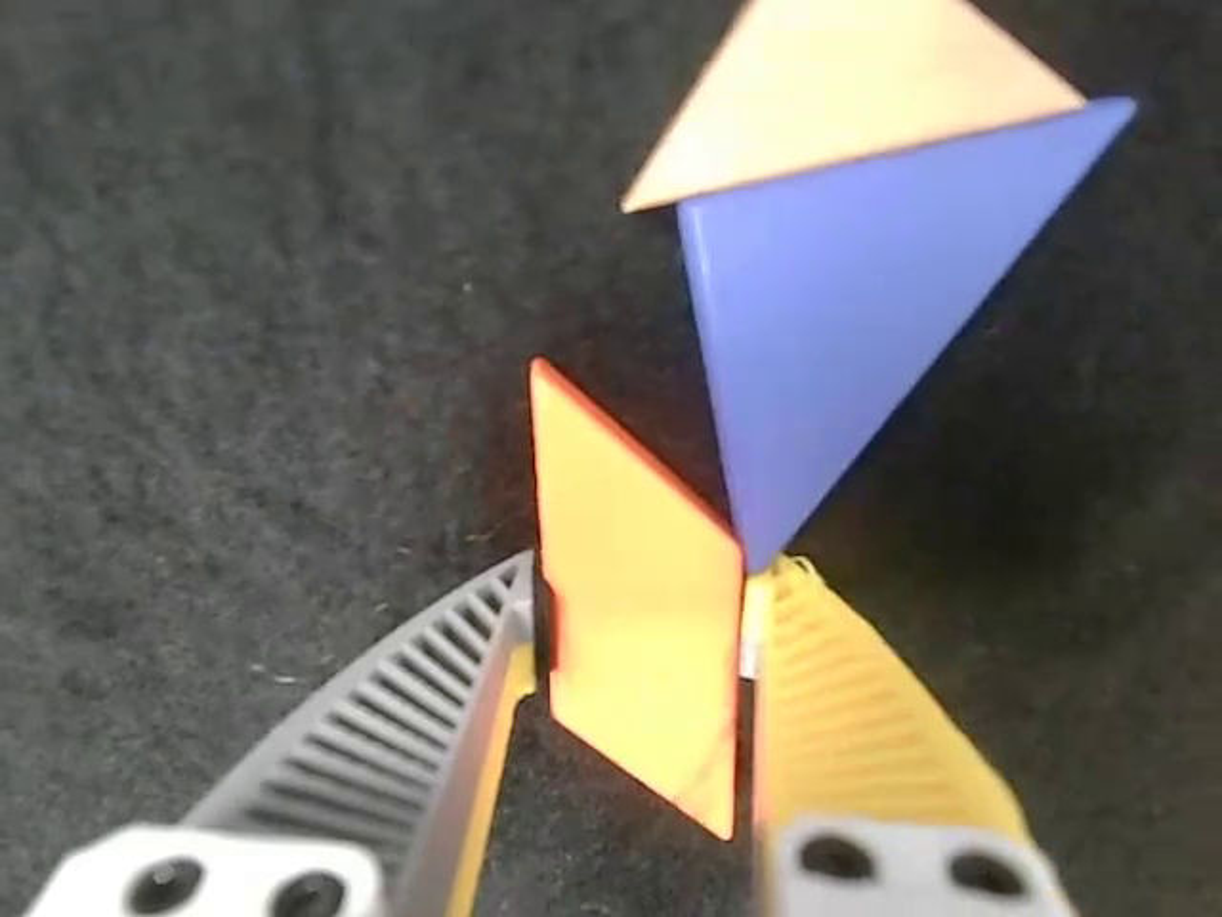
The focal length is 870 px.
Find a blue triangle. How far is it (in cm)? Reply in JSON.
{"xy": [862, 287], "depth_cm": 9.0}
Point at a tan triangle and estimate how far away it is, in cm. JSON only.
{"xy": [842, 86], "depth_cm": 8.6}
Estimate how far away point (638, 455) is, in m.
0.098
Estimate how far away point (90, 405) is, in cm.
10.2
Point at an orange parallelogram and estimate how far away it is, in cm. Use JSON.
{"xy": [638, 629], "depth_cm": 10.4}
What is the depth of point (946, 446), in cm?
10.2
